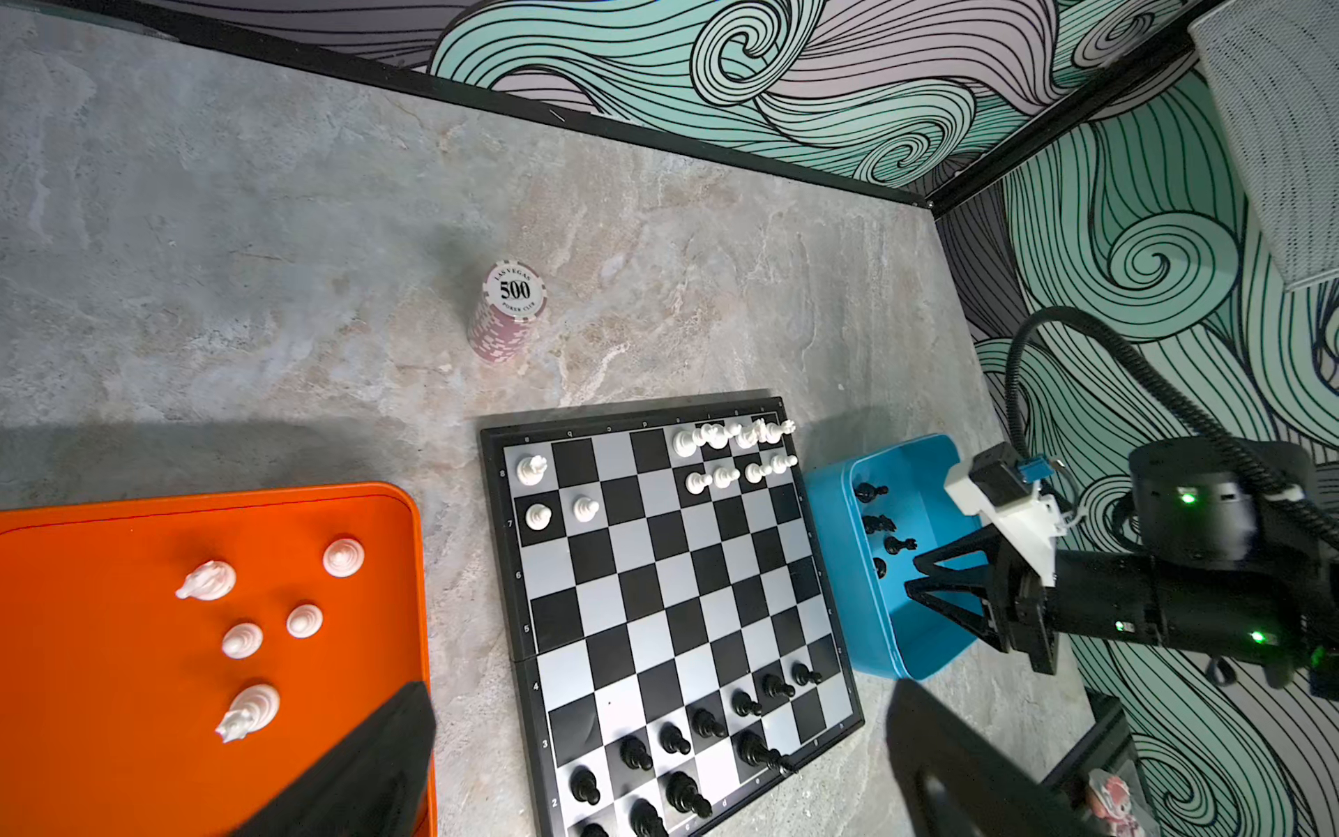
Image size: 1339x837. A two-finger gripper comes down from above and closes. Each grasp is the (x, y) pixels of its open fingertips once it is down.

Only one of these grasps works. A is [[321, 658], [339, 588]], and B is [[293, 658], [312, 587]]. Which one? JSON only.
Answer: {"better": "B", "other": "slips"}

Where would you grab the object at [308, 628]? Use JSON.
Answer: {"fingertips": [[296, 585], [316, 658]]}

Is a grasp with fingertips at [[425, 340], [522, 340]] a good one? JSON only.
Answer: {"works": false, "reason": "finger_hits_object"}

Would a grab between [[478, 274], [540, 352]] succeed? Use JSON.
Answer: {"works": true}

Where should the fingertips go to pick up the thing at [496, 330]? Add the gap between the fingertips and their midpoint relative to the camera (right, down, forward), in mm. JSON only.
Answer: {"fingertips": [[462, 293], [547, 333]], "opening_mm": 59, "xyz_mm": [-105, -74, 322]}

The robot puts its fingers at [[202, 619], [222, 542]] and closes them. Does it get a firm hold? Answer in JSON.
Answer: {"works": true}

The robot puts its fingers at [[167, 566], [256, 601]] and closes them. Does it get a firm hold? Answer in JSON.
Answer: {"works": true}

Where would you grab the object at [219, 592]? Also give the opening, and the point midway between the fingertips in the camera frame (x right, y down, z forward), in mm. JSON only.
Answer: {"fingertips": [[187, 564], [243, 602]], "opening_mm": 31, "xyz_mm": [-229, 73, 242]}

